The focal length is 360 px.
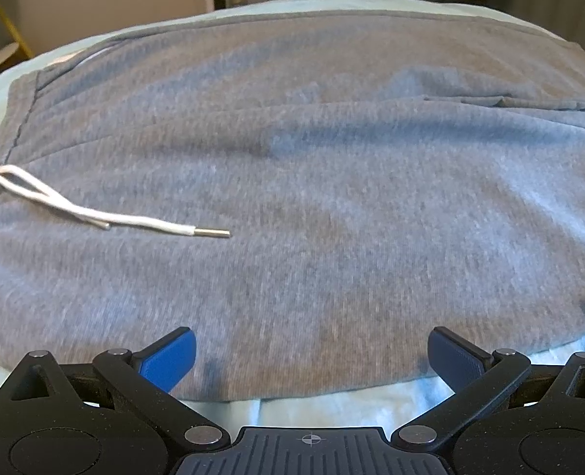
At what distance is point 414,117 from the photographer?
0.264 meters

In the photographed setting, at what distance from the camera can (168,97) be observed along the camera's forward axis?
0.294 meters

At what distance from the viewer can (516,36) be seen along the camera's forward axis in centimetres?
42.8

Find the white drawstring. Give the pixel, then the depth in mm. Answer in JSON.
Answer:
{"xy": [80, 211], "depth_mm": 226}

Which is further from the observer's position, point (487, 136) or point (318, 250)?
point (487, 136)

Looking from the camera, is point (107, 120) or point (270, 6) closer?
point (107, 120)

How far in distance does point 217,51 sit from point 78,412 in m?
0.379

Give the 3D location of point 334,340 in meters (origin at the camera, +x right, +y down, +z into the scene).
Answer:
(0.022, 0.054, 0.189)

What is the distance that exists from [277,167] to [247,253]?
0.239ft

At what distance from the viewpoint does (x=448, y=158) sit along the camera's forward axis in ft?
0.865

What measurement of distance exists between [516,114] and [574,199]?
0.302 ft

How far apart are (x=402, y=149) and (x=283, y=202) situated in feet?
0.341

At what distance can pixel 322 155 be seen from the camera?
25.9 cm

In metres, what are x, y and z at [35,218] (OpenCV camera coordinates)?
(-0.197, -0.016, 0.229)

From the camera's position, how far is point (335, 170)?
25.5 cm

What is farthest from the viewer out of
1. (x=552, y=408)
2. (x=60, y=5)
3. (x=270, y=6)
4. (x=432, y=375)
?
(x=60, y=5)

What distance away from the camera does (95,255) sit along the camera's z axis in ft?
0.689

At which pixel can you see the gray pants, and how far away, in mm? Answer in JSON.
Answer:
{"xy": [333, 192], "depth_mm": 245}

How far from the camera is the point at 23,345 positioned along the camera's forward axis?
0.164 meters
